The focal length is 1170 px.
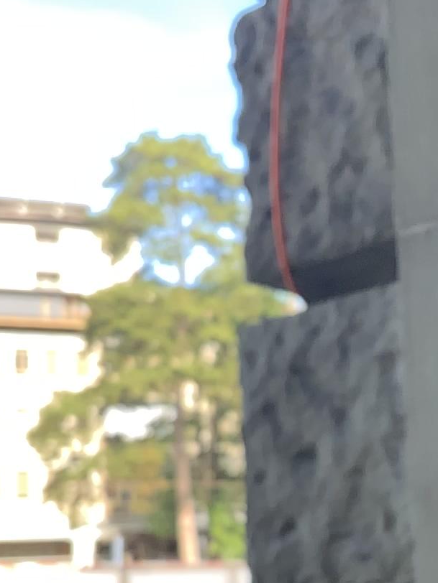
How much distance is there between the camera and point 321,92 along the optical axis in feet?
5.82

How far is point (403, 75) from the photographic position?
5.14 feet

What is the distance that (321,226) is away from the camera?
1732mm

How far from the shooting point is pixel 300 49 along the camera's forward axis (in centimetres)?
183

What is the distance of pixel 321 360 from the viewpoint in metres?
1.68

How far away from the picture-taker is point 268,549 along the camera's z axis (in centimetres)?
170

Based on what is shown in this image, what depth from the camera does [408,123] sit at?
1.55m
